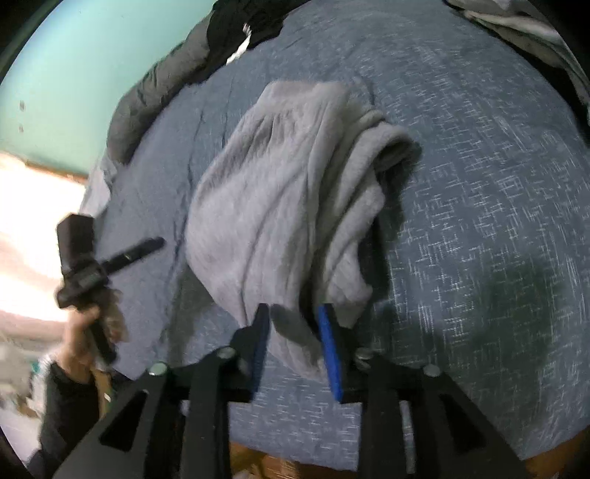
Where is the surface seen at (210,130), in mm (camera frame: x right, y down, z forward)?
(-185, -267, 424)

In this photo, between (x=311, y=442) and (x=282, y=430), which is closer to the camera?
(x=311, y=442)

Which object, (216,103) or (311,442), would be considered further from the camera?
(216,103)

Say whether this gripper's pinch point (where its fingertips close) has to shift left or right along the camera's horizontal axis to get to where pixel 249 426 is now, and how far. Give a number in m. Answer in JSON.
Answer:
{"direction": "left", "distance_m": 0.057}

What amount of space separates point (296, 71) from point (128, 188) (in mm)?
860

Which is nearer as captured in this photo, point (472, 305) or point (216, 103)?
point (472, 305)

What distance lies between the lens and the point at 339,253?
0.141m

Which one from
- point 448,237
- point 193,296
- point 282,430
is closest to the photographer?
point 448,237

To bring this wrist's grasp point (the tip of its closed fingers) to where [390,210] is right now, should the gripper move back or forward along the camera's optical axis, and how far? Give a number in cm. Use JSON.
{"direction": "forward", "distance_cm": 4.8}

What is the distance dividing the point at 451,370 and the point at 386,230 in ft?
0.412

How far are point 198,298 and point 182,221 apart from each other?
0.165m

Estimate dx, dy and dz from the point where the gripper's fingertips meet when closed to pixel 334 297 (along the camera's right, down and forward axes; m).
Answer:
(0.025, -0.007, 0.010)

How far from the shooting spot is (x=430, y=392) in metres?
0.050

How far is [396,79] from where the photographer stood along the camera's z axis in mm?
200

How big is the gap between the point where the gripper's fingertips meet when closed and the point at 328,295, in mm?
25

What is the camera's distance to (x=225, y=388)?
60mm

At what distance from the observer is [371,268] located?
17.5cm

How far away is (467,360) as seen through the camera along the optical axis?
0.111 meters

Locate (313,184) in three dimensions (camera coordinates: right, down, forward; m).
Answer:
(0.013, -0.043, 0.142)

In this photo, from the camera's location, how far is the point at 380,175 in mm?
188

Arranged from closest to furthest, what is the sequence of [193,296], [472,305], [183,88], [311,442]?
[472,305], [311,442], [193,296], [183,88]

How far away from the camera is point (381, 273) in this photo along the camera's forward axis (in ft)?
0.555

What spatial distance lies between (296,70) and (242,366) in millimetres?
446

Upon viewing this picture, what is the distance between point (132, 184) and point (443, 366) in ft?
3.444

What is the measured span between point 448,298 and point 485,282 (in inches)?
1.26

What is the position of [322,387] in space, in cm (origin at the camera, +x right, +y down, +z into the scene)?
(2.6, 12.7, 18.1)

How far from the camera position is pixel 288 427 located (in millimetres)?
188
